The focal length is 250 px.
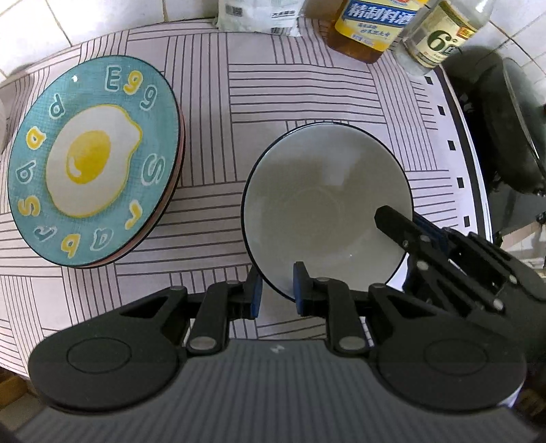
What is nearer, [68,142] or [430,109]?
[68,142]

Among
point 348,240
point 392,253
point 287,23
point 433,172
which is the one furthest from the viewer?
point 433,172

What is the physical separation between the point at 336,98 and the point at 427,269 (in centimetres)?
22.2

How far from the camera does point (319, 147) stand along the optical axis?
167mm

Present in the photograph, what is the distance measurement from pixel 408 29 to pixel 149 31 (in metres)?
0.357

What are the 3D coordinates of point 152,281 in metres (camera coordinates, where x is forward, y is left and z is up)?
(0.213, 0.117, -0.059)

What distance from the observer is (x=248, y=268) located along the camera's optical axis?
0.760 feet

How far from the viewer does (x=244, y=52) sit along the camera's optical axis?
250mm

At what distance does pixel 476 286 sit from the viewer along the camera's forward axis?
0.342 feet

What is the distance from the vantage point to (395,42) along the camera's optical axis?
11.68 inches

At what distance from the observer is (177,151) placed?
181 mm

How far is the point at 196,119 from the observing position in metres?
0.231

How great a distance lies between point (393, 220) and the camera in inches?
6.63

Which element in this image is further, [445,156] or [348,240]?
[445,156]

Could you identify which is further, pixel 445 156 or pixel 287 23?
pixel 445 156

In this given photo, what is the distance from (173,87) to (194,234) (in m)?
0.156

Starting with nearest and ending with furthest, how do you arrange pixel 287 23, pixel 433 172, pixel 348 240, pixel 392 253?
pixel 392 253 < pixel 348 240 < pixel 287 23 < pixel 433 172

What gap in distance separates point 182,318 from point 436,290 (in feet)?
0.375

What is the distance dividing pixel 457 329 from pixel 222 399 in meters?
0.070

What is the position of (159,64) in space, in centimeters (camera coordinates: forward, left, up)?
(22.6, 13.2, 17.2)

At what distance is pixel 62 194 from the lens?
18.3cm

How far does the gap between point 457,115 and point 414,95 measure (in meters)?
0.100

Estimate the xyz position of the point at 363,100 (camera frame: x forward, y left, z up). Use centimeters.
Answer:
(27.5, -10.5, 14.3)
